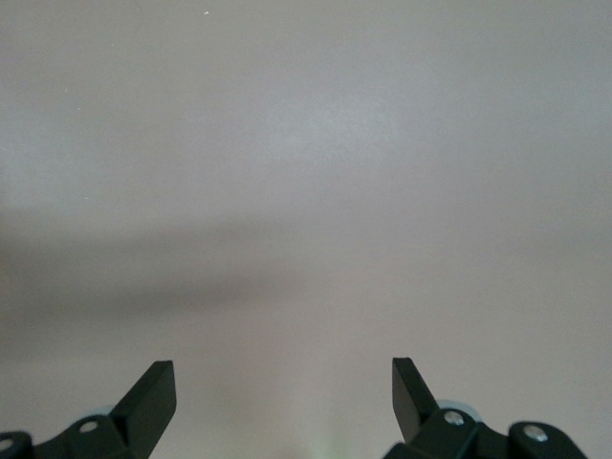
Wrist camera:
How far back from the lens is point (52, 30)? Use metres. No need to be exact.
I'd say 0.51 metres.
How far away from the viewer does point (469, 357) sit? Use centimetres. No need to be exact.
Estimated at 65 centimetres.
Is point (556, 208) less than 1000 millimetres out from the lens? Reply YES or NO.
YES
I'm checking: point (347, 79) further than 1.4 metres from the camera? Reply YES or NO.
NO
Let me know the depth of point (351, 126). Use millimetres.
I'd estimate 567 millimetres.
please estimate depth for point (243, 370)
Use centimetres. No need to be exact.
Maybe 62 centimetres.
